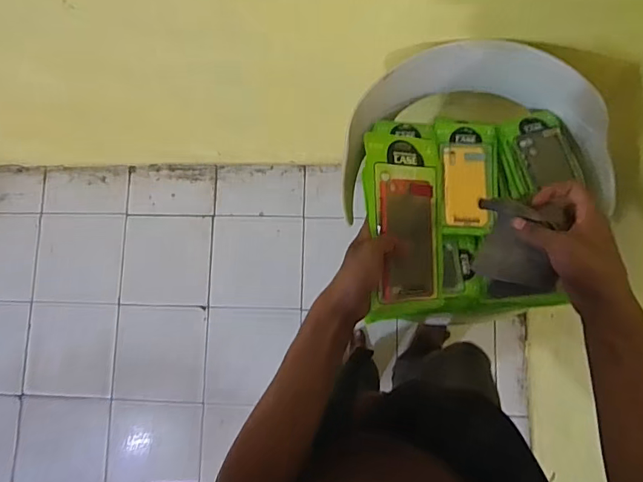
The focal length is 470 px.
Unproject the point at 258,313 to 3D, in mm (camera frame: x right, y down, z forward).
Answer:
(-207, 237, 1542)

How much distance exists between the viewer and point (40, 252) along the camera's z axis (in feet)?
5.239

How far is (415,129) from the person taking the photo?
0.885 meters

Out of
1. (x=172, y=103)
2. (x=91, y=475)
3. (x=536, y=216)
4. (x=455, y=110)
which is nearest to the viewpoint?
(x=536, y=216)

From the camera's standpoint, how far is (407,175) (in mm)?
577

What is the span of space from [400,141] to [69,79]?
98.0 cm

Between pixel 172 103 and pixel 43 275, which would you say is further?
pixel 43 275

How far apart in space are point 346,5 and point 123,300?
3.751 ft

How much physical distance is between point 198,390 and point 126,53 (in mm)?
1005

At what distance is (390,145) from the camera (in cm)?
56.7

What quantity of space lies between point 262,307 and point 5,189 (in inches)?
38.66

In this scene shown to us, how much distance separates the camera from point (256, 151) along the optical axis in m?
1.539

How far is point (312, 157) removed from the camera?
5.112 feet

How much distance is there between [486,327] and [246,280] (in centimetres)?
77.5

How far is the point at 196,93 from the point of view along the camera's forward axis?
1333 mm

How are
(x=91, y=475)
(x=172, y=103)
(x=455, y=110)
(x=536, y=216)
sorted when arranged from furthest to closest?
1. (x=91, y=475)
2. (x=172, y=103)
3. (x=455, y=110)
4. (x=536, y=216)

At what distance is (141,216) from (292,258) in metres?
0.523

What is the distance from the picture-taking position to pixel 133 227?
1579 millimetres

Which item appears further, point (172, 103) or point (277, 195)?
point (277, 195)

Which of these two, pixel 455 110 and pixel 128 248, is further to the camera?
pixel 128 248

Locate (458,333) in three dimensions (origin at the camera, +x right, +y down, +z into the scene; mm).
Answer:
(417, 284, 1438)

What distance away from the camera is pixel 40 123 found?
1.361m

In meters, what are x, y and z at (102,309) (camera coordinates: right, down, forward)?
(-0.729, 0.229, 1.567)
